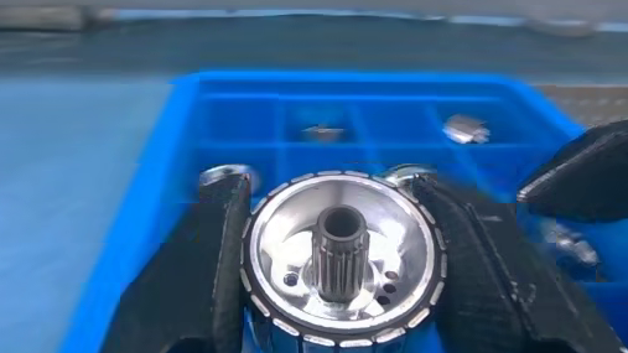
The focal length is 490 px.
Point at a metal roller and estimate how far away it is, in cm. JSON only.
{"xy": [344, 295], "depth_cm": 7.9}
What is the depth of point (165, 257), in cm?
7.3
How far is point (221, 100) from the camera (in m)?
0.327
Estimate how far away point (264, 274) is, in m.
0.081
